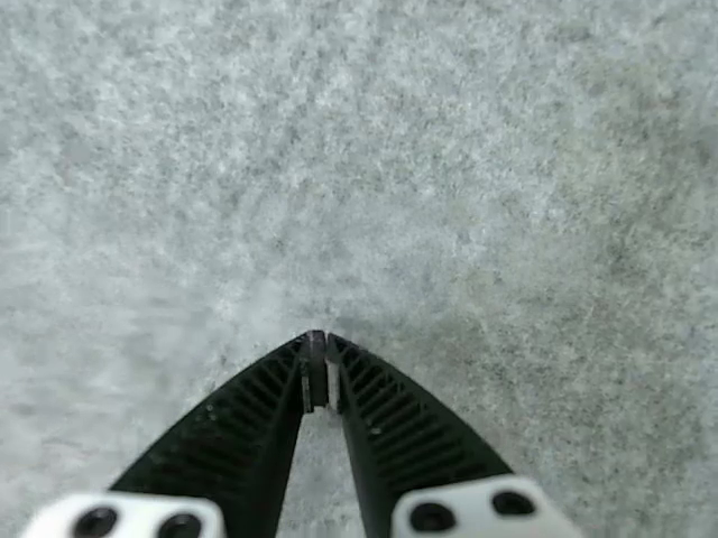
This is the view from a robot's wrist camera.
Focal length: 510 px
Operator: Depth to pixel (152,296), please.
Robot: About 13.1 cm.
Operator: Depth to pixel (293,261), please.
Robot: About 13.0 cm.
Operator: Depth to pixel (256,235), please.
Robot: About 13.0 cm.
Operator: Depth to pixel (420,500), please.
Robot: About 7.5 cm.
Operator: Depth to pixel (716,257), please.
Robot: About 12.9 cm.
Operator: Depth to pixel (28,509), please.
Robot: About 13.6 cm.
